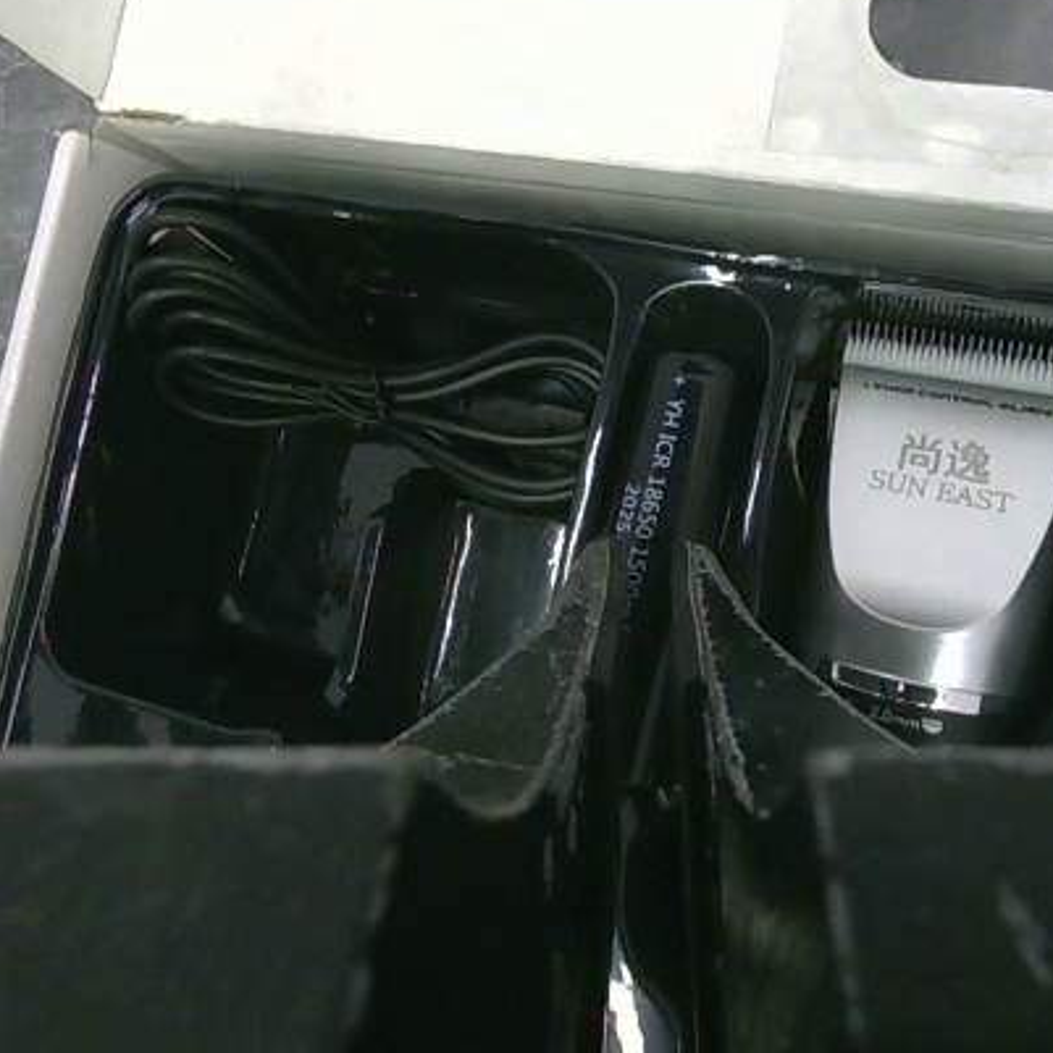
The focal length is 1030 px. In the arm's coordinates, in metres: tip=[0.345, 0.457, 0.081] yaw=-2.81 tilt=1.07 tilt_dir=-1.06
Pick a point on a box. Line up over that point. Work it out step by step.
Box: pixel (568, 9)
Where the gripper would land: (677, 571)
Error right in the image ~ -0.012 m
Error up in the image ~ 0.089 m
Image right, in the arm's axes = (cos(yaw), sin(yaw)) = (cos(-2.81), sin(-2.81)) = (-0.946, -0.326)
Image up, in the arm's axes = (-sin(yaw), cos(yaw)) = (0.326, -0.946)
Move = error right * image right + error up * image up = -0.012 * (-0.946, -0.326) + 0.089 * (0.326, -0.946) = (0.040, -0.080) m
Goal = tip + move = (0.345, 0.457) + (0.040, -0.080) = (0.385, 0.377) m
Length of the move = sqrt(0.040**2 + (-0.080)**2) = 0.089 m
Already lined up (within 0.02 m)? 0.089 >= 0.02, so no
